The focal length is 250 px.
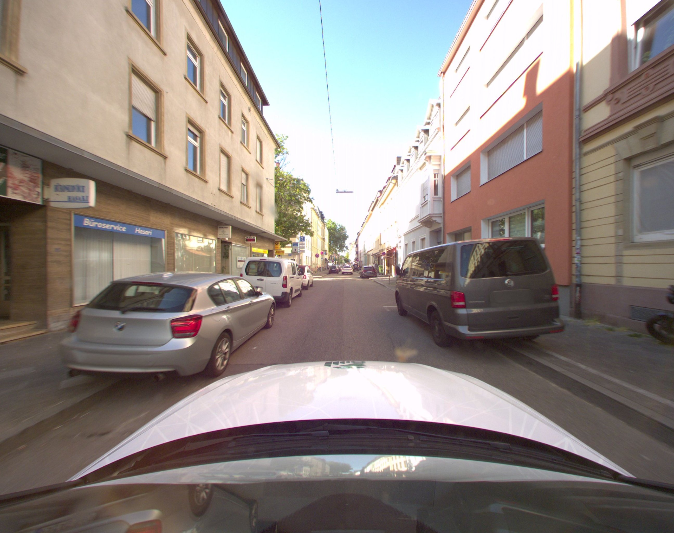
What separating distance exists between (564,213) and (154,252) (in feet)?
40.3

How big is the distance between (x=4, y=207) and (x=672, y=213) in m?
13.1

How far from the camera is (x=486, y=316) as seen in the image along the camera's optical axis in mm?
4051

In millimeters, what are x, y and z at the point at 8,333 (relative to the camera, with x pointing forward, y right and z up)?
(4709, -6217, -1267)

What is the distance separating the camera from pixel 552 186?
6811mm

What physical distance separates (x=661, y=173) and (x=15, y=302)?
13037mm

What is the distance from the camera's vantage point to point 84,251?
6.40 meters

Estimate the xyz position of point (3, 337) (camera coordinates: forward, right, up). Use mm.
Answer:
(4606, -6175, -1299)

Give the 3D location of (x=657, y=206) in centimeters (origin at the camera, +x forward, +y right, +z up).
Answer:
(481, 603, 109)

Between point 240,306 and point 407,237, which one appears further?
point 407,237

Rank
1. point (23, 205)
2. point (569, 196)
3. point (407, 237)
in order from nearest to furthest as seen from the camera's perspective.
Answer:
1. point (23, 205)
2. point (569, 196)
3. point (407, 237)

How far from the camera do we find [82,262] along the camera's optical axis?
629cm

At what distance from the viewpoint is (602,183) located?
5.61m

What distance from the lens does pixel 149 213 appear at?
25.8ft

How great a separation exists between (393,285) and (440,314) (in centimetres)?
1357

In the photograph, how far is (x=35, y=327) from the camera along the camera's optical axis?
204 inches

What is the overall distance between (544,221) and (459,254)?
512 centimetres

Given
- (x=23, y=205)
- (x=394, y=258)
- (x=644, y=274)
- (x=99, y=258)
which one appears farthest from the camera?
(x=394, y=258)

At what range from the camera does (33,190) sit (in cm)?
495

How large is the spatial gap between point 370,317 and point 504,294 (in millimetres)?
3810

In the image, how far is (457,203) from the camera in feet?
41.1

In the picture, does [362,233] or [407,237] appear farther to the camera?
[362,233]

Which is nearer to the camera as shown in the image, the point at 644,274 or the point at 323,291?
the point at 644,274
